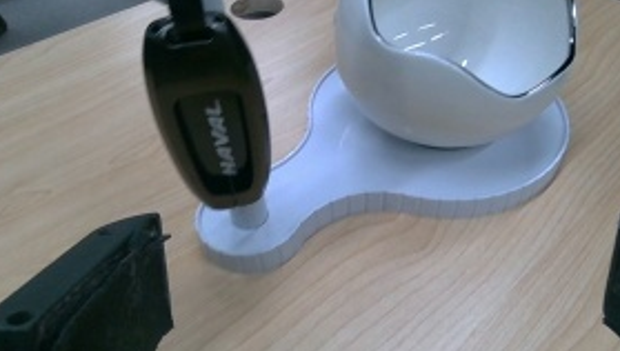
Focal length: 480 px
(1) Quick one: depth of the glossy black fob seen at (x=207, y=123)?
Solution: 7.2 inches
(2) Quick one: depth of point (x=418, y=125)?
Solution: 9.9 inches
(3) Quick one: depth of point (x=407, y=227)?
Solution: 10.4 inches
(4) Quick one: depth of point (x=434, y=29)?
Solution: 12.5 inches
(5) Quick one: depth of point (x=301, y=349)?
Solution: 8.6 inches
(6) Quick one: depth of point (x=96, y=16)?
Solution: 67.0 inches
